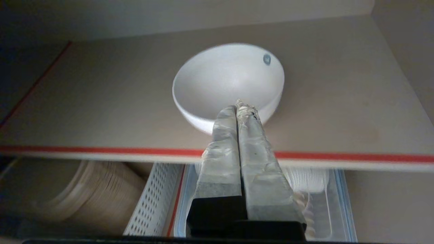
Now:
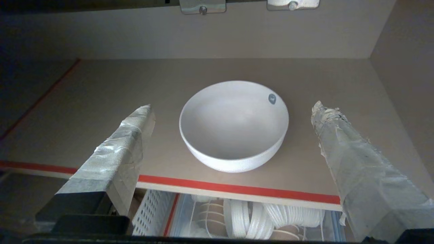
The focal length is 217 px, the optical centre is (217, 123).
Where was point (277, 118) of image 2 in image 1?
[272, 77]
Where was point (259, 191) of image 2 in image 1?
hidden
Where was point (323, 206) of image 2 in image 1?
[322, 162]
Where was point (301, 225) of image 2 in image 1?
[305, 191]
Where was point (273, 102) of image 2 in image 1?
[268, 63]
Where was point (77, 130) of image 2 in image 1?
[75, 110]
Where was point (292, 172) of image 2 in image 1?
[290, 132]
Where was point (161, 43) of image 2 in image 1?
[152, 15]
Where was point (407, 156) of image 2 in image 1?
[410, 107]
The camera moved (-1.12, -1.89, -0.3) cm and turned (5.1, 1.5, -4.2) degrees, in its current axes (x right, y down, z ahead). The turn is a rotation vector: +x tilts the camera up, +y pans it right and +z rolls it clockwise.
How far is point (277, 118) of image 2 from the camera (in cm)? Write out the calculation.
Match in image 1: (272, 77)
Lens distortion: small
With the camera's turn undone = (272, 77) rotated by (-5.1, -1.5, 4.2) degrees = (268, 101)
Parallax in y = 101 - 118 = -17 px
Pixels from centre = 101 - 123 = -22 px
Depth = (focal length · move down - pixels from centre · move ahead) / parallax = (217 · (-1.89) - (-22) · (-0.3)) / (-17) = (-410.13 - 6.6) / (-17) = -416.73 / (-17) = 24.5 cm
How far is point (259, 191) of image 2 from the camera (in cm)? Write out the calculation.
Match in image 1: hidden, so can't triangulate
Depth by eye ≈ 23.6 cm
